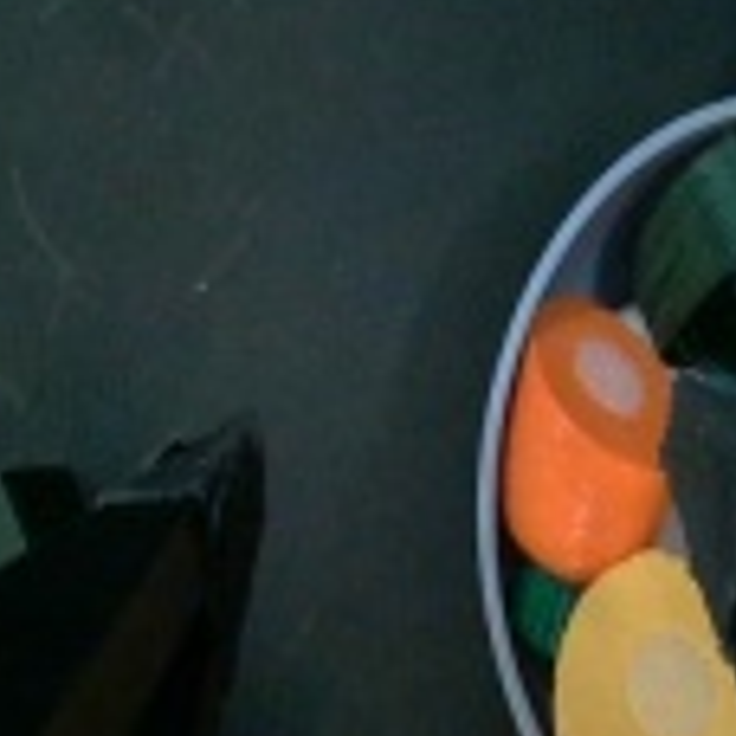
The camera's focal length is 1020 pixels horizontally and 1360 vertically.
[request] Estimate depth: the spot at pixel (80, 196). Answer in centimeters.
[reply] 25 cm
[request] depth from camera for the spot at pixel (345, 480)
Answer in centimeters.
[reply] 24 cm
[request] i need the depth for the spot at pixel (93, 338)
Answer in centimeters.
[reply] 24 cm
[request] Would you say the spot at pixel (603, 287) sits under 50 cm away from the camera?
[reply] Yes
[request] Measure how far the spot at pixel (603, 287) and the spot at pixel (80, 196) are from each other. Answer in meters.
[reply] 0.12 m
